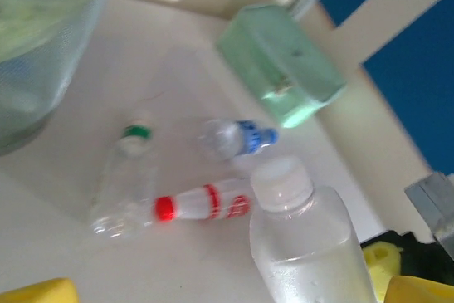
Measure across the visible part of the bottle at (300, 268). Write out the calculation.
Real size ≈ 5.8 cm
Endpoints: (265, 282), (360, 246)
Size in pixels = √((360 - 265)² + (282 - 246)²) = 102 px
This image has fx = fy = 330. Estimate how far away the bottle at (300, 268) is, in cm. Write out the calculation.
Distance from the camera = focal length × real size / size in pixels = 330 × 5.8 / 102 = 18.8 cm
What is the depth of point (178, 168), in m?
0.470
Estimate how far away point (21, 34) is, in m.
0.205
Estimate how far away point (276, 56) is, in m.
0.625
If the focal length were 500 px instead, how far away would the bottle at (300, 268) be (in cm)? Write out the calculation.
Distance from the camera = focal length × real size / size in pixels = 500 × 5.8 / 102 = 28.4 cm
